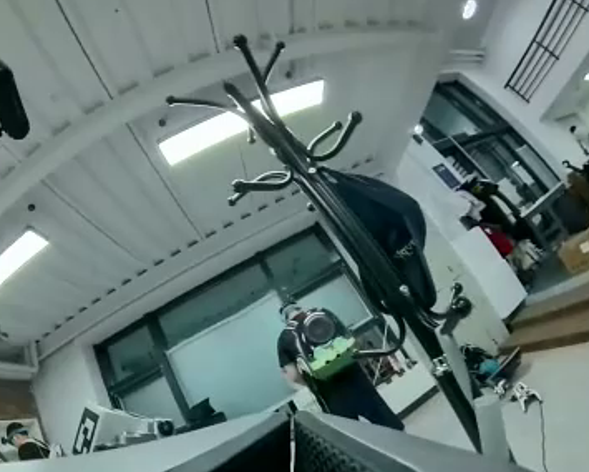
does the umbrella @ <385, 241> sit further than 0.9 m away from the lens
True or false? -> false
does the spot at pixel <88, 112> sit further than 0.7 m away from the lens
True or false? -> true
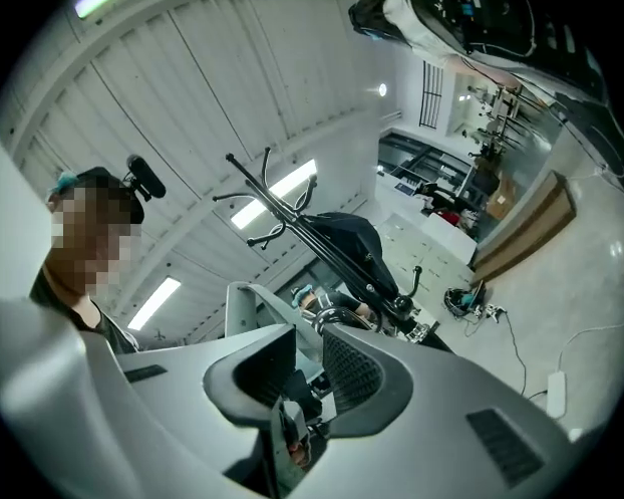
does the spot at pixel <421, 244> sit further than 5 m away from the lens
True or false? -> false
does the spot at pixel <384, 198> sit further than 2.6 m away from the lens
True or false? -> true
